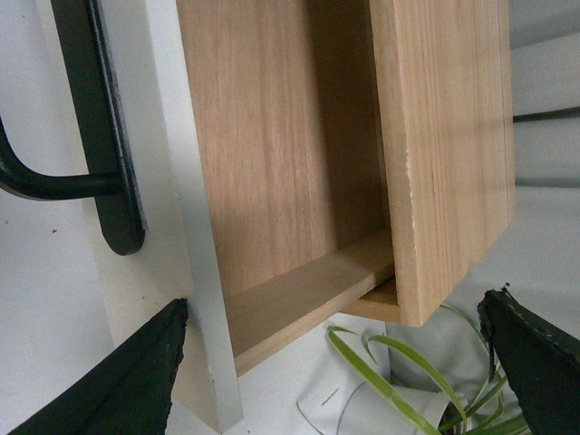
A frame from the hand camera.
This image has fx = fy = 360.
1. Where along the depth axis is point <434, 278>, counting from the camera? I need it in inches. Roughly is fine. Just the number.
7
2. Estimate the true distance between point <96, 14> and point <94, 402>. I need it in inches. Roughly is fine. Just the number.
4
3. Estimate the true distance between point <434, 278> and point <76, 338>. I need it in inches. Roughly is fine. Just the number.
9
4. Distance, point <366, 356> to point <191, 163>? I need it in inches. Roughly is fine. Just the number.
21
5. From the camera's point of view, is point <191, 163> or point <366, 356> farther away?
point <366, 356>
